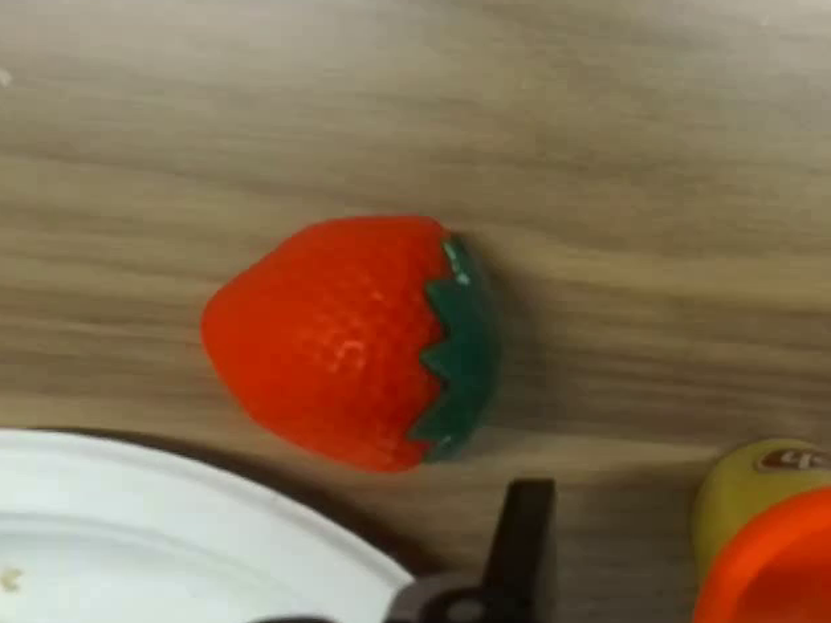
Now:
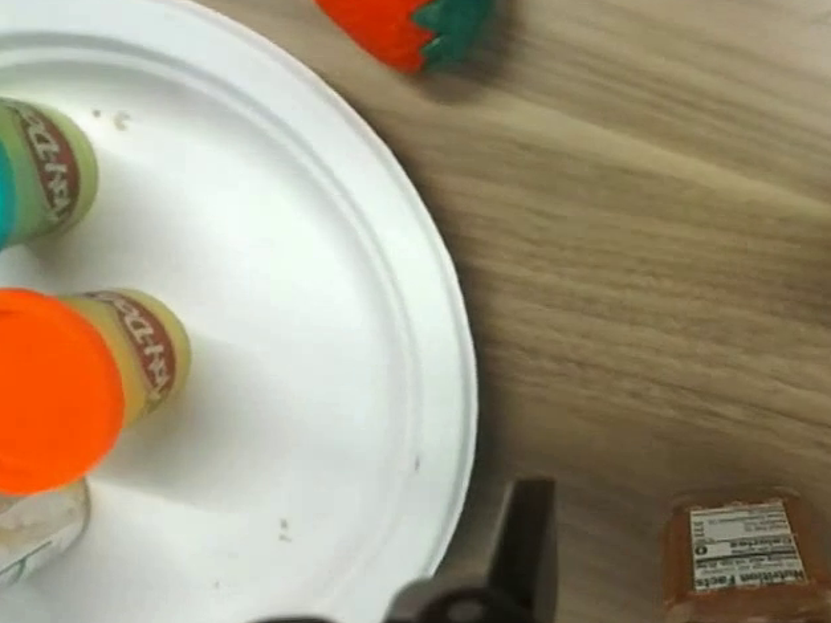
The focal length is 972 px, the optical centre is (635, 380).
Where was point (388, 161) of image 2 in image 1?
[399, 576]
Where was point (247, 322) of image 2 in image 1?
out of view
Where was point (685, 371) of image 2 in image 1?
out of view
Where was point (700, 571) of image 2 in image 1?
out of view
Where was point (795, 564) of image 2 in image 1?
out of view
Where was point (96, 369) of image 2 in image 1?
out of view
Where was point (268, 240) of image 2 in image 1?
out of view
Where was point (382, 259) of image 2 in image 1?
out of view
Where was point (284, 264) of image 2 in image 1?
out of view
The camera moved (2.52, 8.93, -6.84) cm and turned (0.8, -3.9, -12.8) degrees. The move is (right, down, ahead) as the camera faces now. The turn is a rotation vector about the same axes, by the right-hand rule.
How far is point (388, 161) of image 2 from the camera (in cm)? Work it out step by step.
Same point in image 1: (399, 576)
Lens distortion: small
Corrected for the turn = (399, 576) rotated by (-0.8, 3.9, 12.8) degrees = (429, 538)
Parallax in y = 538 − 161 = 377 px
Pixels from centre = 538 − 380 = 158 px
Depth = (focal length × move down − pixels from centre × move ahead) / parallax = (972 × 8.93 − 158 × (-6.84)) / 377 = (8679.96 − (-1080.72)) / 377 = 9760.68 / 377 = 25.9 cm
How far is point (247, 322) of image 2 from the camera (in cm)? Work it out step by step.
Same point in image 1: out of view, so can't triangulate
Estimated depth ≈ 28.8 cm
